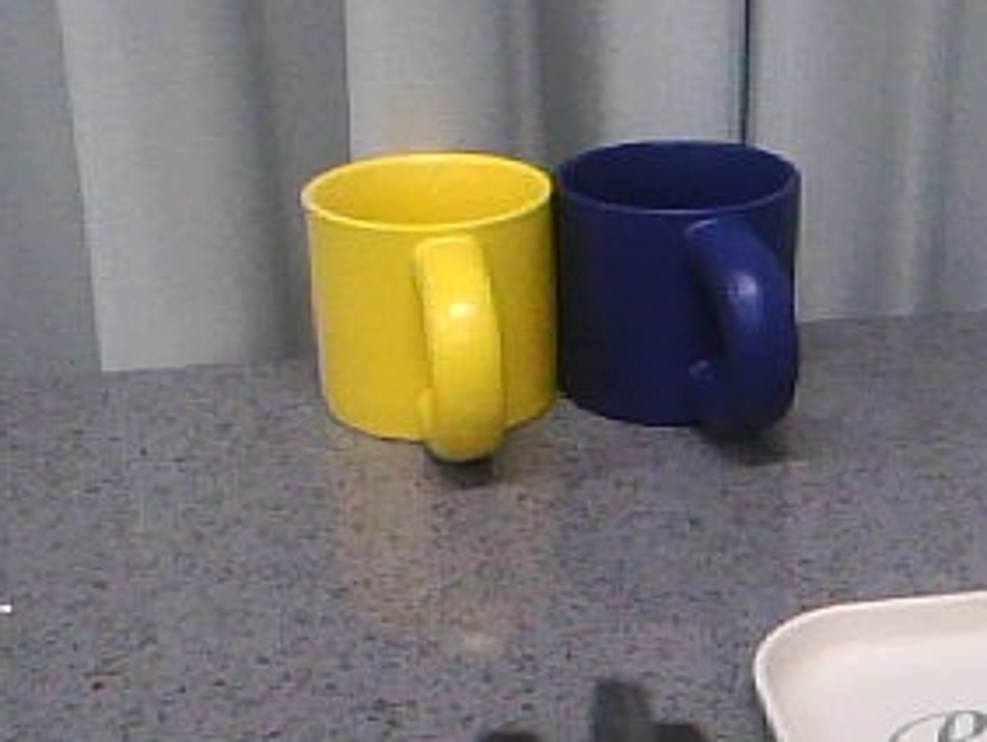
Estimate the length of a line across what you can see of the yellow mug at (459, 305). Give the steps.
Actual size ≈ 8.4 cm
Opposite edges: (311, 308), (549, 304)
Apparent size = √((549 − 311)² + (308 − 304)²) = 238 px
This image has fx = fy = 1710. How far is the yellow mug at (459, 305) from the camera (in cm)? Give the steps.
Depth = focal length × actual size ÷ apparent size = 1710 × 8.4 ÷ 238 = 60.4 cm
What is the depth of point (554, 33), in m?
0.662
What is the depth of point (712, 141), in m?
0.647
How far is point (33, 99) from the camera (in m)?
0.657
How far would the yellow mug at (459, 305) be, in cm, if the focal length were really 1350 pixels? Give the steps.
Depth = focal length × actual size ÷ apparent size = 1350 × 8.4 ÷ 238 = 47.6 cm
